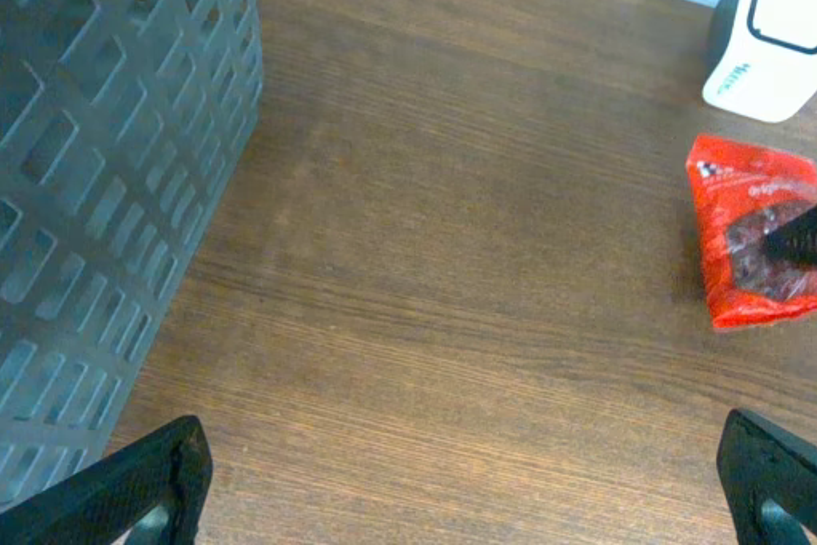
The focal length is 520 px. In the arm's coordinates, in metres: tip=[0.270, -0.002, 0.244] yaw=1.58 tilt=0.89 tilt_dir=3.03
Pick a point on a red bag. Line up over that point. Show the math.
Red bag: pixel (752, 182)
Where the gripper would land: (405, 478)
Offset right in the picture: about 0.257 m
Offset up in the picture: about 0.216 m
Picture right, in the arm's axes = (cos(yaw), sin(yaw)) = (cos(1.58), sin(1.58)) = (-0.009, 1.000)
Picture up, in the arm's axes = (-sin(yaw), cos(yaw)) = (-1.000, -0.009)
Move = offset right * picture right + offset up * picture up = 0.257 * (-0.009, 1.000) + 0.216 * (-1.000, -0.009) = (-0.218, 0.255) m
New position = tip + move = (0.270, -0.002) + (-0.218, 0.255) = (0.052, 0.253) m
Length of the move = sqrt((-0.218)^2 + 0.255^2) = 0.335 m
Already lined up (within 0.02 m)? 0.335 >= 0.02, so no
